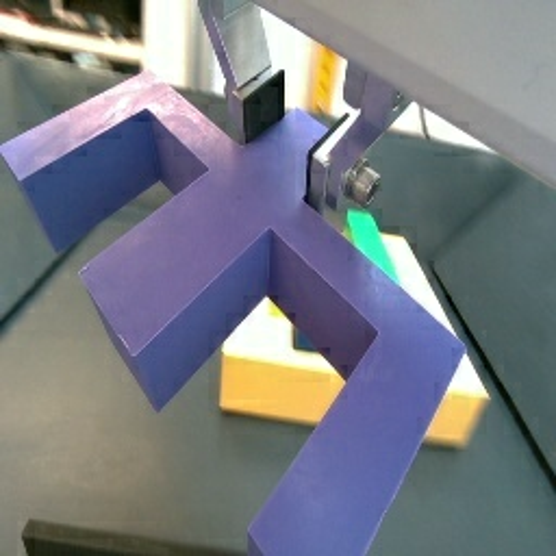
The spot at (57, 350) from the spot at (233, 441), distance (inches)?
7.4 inches
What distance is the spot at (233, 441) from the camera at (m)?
0.291 metres
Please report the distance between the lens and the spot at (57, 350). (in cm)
33.0 centimetres
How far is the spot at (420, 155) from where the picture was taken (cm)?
52.6 centimetres
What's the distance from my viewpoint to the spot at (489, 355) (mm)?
406 millimetres
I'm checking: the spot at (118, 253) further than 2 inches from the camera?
yes
